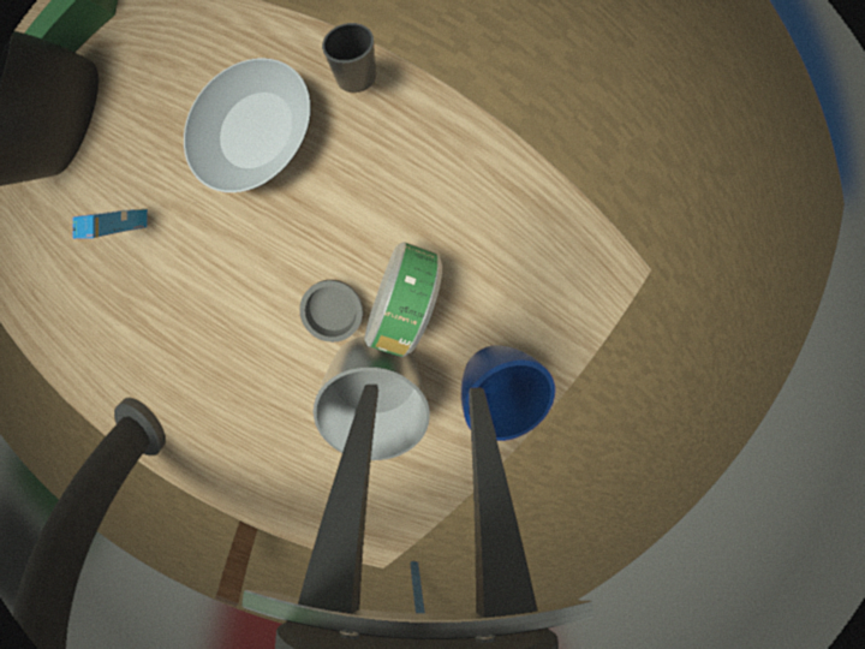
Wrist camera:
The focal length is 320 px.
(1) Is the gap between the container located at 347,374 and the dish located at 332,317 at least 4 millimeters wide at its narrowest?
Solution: Yep.
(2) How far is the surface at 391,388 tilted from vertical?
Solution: About 90 deg.
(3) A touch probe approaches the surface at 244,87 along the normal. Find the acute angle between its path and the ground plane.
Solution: About 40 deg.
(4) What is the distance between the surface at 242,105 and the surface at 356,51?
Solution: About 112 millimeters.
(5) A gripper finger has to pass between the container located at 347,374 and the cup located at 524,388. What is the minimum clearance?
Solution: About 31 millimeters.
